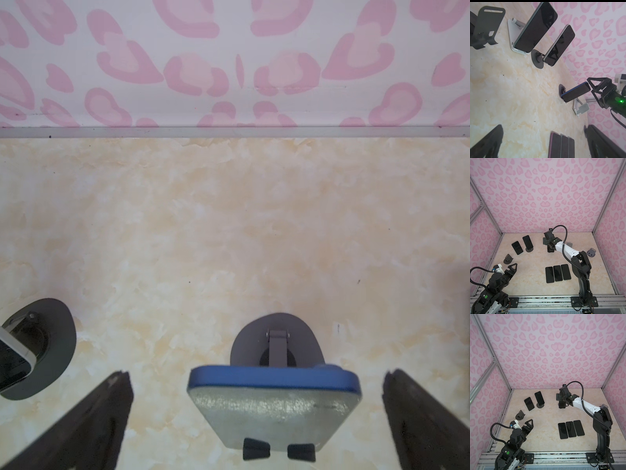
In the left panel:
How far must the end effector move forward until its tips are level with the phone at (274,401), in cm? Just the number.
0.7
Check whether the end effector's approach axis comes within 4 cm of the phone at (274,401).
yes
